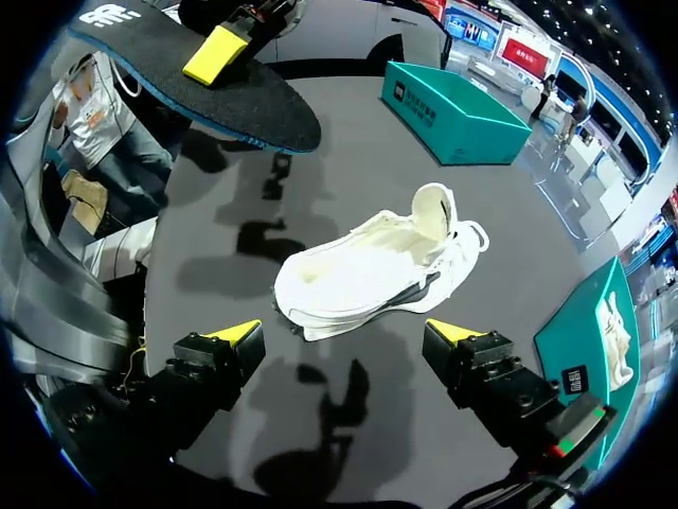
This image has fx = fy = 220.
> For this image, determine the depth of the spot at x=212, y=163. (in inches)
About 16.3 inches
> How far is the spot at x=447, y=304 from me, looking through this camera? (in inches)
About 11.5 inches
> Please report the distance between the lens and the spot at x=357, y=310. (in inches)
About 7.9 inches
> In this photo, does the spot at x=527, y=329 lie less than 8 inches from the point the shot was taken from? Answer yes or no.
No
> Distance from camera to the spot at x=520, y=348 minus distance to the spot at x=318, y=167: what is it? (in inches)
About -6.4 inches
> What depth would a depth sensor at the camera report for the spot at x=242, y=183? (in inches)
About 15.1 inches
